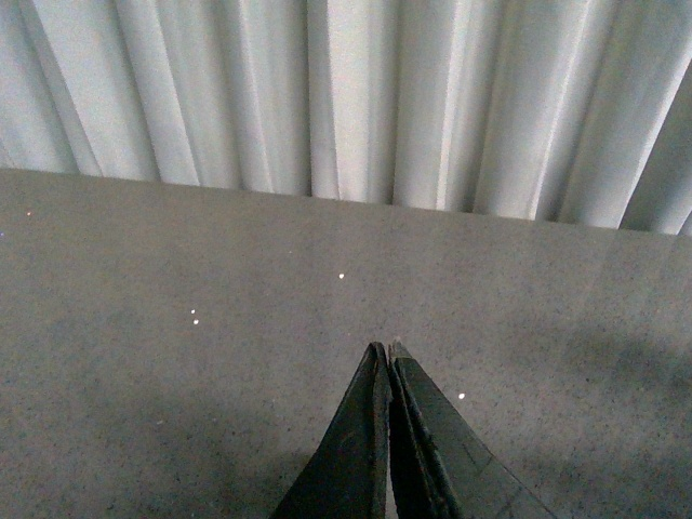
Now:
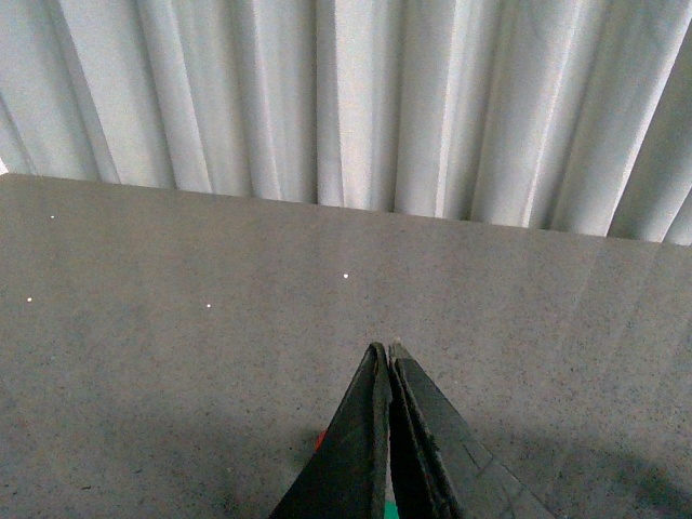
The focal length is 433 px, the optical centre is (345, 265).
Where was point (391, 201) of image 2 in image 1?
[390, 192]
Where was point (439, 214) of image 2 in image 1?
[441, 206]
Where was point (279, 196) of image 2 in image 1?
[271, 188]
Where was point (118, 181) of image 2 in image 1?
[99, 173]
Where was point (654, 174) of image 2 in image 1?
[671, 162]
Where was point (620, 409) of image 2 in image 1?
[643, 425]
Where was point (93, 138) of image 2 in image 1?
[72, 130]
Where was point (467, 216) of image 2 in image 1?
[470, 208]
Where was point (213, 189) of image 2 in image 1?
[201, 182]
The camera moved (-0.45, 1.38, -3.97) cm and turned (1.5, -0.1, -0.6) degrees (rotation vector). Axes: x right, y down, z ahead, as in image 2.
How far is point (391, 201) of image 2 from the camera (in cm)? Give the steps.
In image 1: (390, 192)
Lens distortion: small
Corrected for the turn = (390, 192) rotated by (-1.5, 0.1, 0.6) degrees = (391, 204)
Shift in y = 204 - 201 = 3 px, too small to triangulate
Estimated depth: about 74.5 cm
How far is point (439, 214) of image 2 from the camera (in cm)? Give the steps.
In image 1: (441, 206)
Lens distortion: small
Corrected for the turn = (441, 206) rotated by (-1.5, 0.1, 0.6) degrees = (442, 218)
Shift in y = 218 - 214 = 4 px, too small to triangulate
Estimated depth: about 73.2 cm
